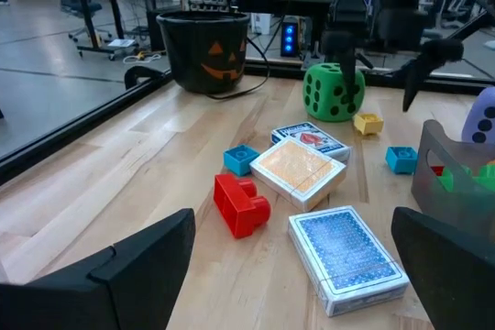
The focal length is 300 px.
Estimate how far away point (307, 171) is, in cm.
33.1
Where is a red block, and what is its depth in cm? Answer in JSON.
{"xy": [241, 202], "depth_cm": 27.8}
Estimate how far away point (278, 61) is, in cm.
75.9
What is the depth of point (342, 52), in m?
0.416
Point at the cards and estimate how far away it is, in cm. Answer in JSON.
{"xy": [348, 257], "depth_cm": 24.2}
